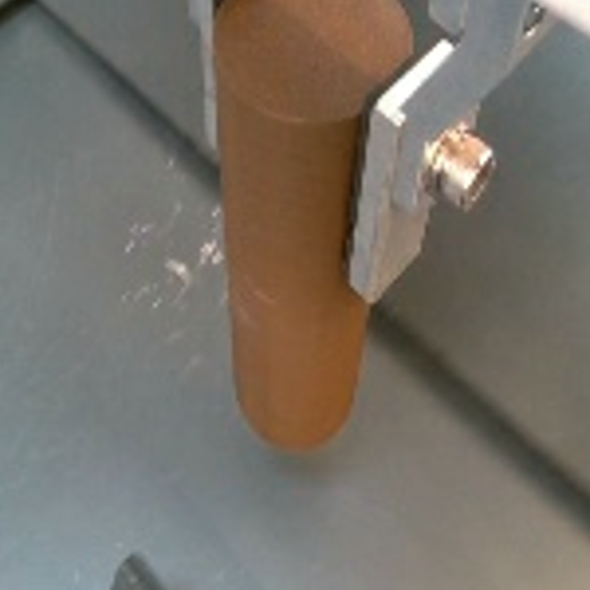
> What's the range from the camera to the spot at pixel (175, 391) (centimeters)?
23.7 cm
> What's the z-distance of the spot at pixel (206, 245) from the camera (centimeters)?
27.2 cm
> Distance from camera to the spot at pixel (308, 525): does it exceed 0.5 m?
no
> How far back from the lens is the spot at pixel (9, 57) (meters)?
0.330 m
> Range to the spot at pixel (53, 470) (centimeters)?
22.1 cm
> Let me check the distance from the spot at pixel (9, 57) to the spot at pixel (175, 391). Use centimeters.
19.0 cm
